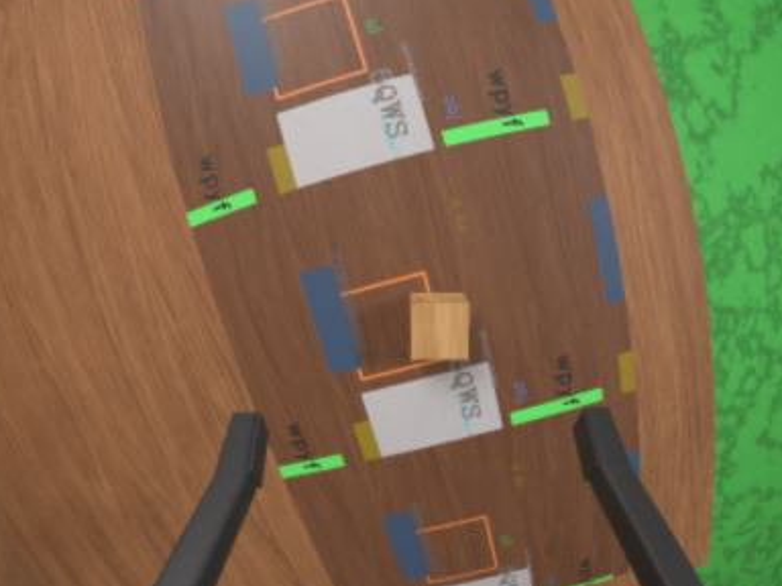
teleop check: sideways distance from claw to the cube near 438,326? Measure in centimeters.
To be in line with the cube near 438,326, the fingertips should slide 1.8 centimeters to the right.

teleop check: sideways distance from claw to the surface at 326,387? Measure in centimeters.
To be in line with the surface at 326,387, the fingertips should slide 5.5 centimeters to the left.

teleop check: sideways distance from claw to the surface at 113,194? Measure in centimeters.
To be in line with the surface at 113,194, the fingertips should slide 21.1 centimeters to the left.

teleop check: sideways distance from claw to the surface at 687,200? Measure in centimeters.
To be in line with the surface at 687,200, the fingertips should slide 20.1 centimeters to the right.

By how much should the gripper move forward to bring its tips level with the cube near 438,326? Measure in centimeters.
Projected onto the approach axis, the distance from the fingertips to the cube near 438,326 comes to 11.9 centimeters.

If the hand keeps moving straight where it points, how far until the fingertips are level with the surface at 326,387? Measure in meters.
Only counting the approach direction, the surface at 326,387 is forward of the fingertip plane by 0.120 meters.

